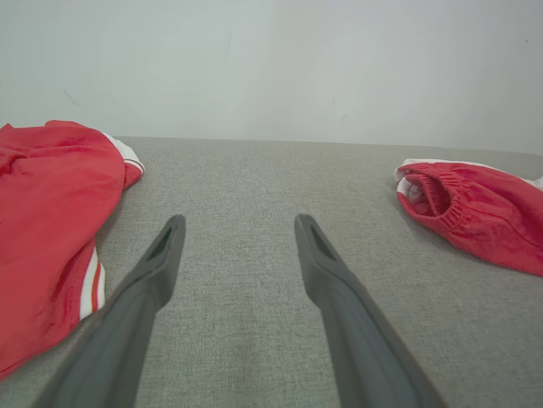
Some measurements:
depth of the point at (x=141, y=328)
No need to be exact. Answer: 7 cm
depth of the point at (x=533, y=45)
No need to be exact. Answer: 61 cm
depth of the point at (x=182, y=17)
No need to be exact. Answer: 45 cm
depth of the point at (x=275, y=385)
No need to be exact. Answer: 15 cm
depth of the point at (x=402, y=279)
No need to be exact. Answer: 22 cm
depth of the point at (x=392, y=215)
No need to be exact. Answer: 28 cm
